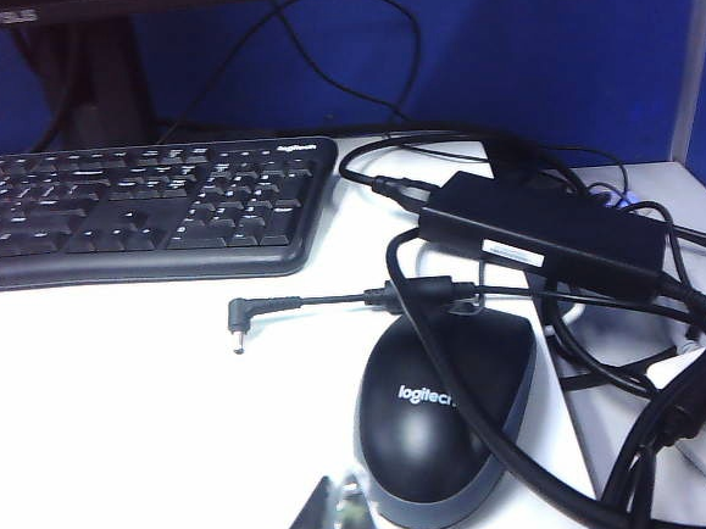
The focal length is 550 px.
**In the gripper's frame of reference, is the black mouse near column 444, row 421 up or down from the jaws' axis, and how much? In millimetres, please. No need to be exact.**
58 mm down

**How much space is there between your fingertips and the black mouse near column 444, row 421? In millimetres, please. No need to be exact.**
92 mm

